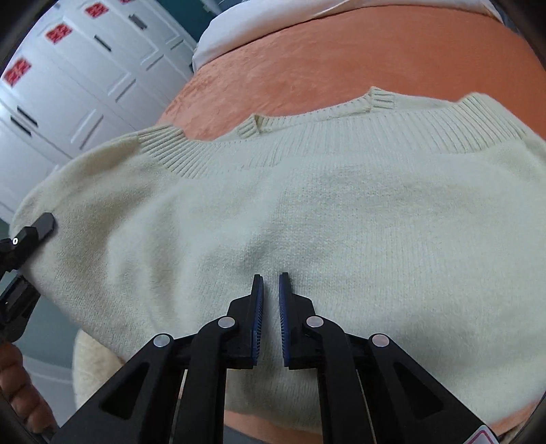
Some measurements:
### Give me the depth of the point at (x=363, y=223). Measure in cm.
11.7 cm

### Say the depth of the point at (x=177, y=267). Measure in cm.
13.9 cm

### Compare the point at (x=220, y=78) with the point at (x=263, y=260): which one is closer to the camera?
The point at (x=263, y=260)

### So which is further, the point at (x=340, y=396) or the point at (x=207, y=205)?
The point at (x=207, y=205)

